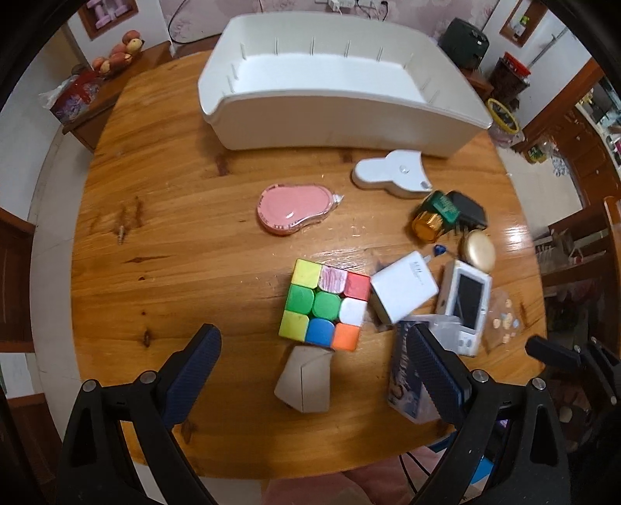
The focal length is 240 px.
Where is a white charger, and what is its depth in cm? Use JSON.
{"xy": [404, 286], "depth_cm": 18.9}
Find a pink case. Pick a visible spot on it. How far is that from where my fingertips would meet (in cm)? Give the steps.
Where the fingertips would meet: pixel (310, 322), depth ~ 13.1 cm
Pink case: pixel (293, 210), depth ~ 20.8 cm
Ahead = object depth - fingertip depth = 20.8 - 13.1 = 7.7 cm
Right of the fingertips ~ -1.5 cm
Down from the fingertips ~ -7.8 cm
Straight-line distance = sqrt(ahead**2 + right**2 + down**2) = sqrt(7.7**2 + (-1.5)**2 + (-7.8)**2) = 11.1 cm
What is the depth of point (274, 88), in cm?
26.1
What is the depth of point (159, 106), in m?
0.25
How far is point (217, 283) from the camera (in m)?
0.20
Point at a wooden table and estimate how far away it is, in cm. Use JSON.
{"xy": [163, 241], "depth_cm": 20.7}
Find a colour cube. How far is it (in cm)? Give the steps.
Location: (324, 305)
Edge pixels: (316, 344), (335, 267)
Size in the image = sqrt((335 - 316)**2 + (344 - 267)**2) = 79 px
Physical size ~ 5.3 cm
Distance = focal length * physical size / size in the image = 240 * 5.3 / 79 = 16.1 cm
